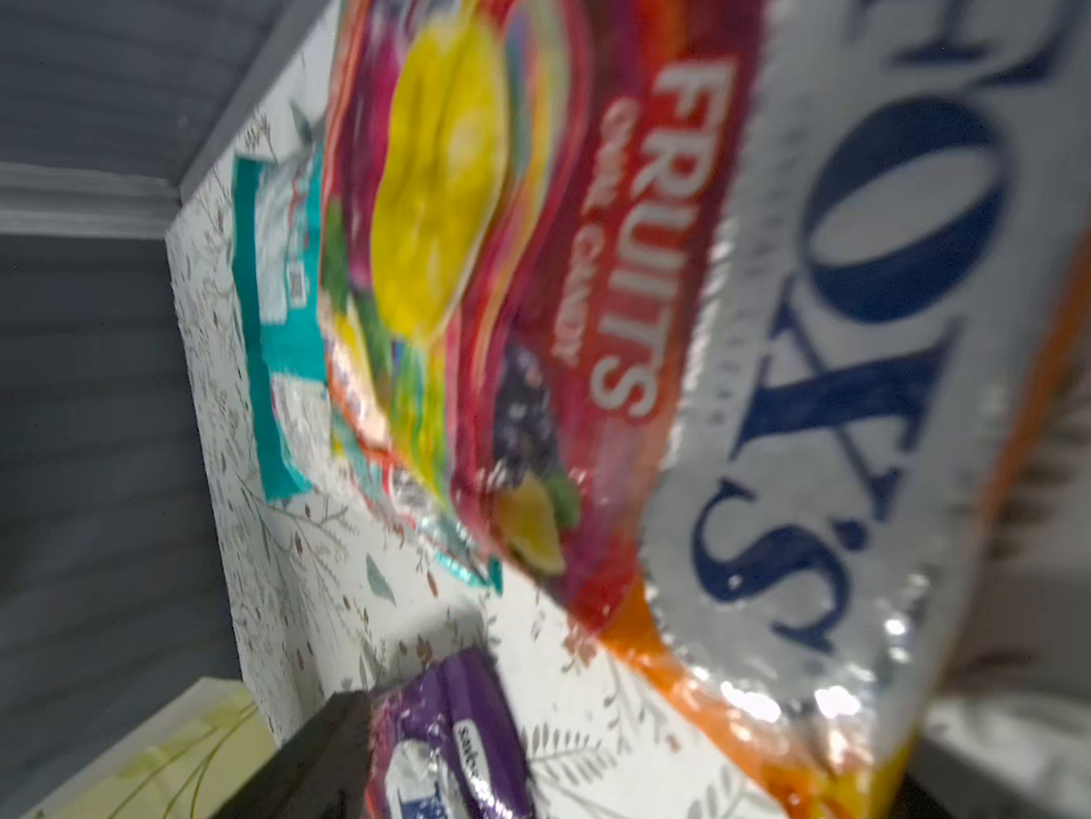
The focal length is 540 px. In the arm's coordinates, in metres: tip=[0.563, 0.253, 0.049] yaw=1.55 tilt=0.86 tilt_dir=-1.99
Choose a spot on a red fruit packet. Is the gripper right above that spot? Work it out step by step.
Red fruit packet: pixel (591, 281)
Where the gripper would land: (686, 643)
Offset right in the picture ≈ 0.007 m (measured parallel to the ground, though from here the point appears left of the landing spot)
Offset up in the picture ≈ 0.070 m
Picture right, in the arm's axes = (cos(yaw), sin(yaw)) = (cos(1.55), sin(1.55)) = (0.021, 1.000)
Picture up, in the arm's axes = (-sin(yaw), cos(yaw)) = (-1.000, 0.021)
Move = offset right × picture right + offset up × picture up = 0.007 × (0.021, 1.000) + 0.070 × (-1.000, 0.021) = (-0.070, 0.008) m
Goal = tip + move = (0.563, 0.253) + (-0.070, 0.008) = (0.493, 0.261) m
Distance to move = √((-0.070)² + 0.008²) = 0.070 m
Lined up (within 0.02 m)? 0.070 ≥ 0.02, so no
